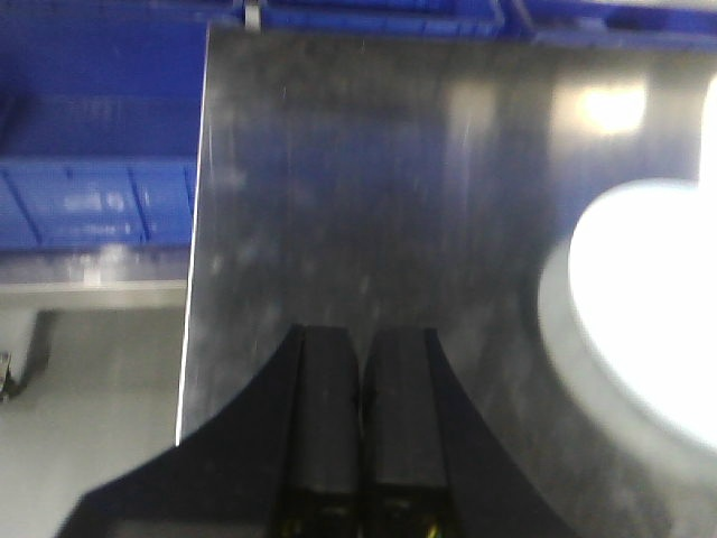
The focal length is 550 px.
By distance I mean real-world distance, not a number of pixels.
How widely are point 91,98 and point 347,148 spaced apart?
782 mm

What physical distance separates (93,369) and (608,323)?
107.6 cm

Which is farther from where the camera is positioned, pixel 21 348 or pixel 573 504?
pixel 21 348

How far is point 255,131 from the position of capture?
14.48 inches

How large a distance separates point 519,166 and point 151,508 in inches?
13.86

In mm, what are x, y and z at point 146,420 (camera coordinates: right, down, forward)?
(-388, 346, 1089)

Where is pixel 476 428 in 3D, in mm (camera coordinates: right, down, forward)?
(20, 27, 83)

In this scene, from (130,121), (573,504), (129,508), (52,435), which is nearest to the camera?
(129,508)

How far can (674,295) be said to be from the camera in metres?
0.32

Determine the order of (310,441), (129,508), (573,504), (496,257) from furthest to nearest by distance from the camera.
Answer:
(496,257) → (573,504) → (310,441) → (129,508)

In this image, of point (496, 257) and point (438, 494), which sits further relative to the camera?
point (496, 257)

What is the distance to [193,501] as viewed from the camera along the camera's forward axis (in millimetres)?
62

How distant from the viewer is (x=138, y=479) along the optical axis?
0.07 metres

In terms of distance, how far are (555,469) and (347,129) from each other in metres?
0.24

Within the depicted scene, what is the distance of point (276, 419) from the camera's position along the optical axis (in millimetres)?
81

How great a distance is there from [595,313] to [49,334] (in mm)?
1153

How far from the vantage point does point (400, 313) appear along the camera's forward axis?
0.963ft

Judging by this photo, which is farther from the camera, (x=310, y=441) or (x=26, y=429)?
(x=26, y=429)

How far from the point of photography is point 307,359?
0.10 metres

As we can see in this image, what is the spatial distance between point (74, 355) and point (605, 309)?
1105 mm

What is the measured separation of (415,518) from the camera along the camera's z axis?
74 millimetres

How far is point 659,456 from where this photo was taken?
0.863 feet

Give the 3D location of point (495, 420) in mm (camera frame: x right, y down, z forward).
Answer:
(72, 84, 263)
